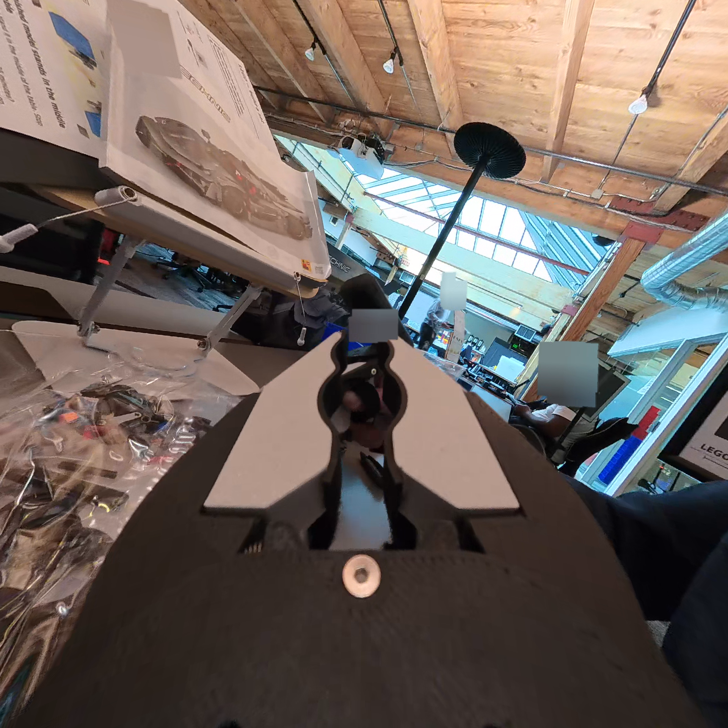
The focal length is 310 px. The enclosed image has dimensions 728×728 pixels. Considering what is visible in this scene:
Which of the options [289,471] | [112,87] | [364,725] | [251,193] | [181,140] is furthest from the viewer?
[251,193]

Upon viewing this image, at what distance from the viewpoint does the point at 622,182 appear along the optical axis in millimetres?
3490

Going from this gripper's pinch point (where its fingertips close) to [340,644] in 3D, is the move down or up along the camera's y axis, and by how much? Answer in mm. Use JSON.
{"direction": "down", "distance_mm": 54}

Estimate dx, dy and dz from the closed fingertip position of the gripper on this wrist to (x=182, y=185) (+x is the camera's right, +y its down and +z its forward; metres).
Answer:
(-0.171, -0.152, 0.135)

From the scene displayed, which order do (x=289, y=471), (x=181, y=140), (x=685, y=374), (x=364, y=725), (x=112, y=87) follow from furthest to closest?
(x=685, y=374), (x=181, y=140), (x=112, y=87), (x=289, y=471), (x=364, y=725)

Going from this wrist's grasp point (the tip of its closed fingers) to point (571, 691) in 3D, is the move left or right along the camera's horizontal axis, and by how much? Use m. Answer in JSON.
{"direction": "right", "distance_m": 0.026}

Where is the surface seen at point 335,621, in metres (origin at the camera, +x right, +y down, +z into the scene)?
(-0.004, 0.037, 0.044)

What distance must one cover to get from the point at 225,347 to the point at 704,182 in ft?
15.29

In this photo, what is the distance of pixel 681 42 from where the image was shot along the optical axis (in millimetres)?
2134

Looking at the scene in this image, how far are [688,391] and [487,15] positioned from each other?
4160mm

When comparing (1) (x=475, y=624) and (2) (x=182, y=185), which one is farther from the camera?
(2) (x=182, y=185)

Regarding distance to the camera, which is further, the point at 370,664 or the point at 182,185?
the point at 182,185

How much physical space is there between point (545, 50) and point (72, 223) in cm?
373.3

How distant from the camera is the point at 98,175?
0.809ft

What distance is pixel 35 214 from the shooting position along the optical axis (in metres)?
0.93

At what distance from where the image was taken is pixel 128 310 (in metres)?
0.49

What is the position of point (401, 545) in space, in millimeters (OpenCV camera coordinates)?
(36, 178, 298)

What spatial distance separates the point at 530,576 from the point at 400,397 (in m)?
0.05

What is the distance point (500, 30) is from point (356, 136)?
7.645 ft

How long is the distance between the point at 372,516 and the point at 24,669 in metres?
0.25

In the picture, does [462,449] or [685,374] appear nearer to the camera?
[462,449]

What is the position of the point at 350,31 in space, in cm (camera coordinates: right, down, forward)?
(-15.6, -373.8, 343.2)

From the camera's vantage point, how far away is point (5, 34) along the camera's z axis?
219mm

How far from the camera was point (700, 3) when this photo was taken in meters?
1.92

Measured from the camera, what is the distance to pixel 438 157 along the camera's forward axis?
14.544 ft

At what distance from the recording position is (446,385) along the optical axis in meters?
0.10

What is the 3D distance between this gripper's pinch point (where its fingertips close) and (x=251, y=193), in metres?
0.33
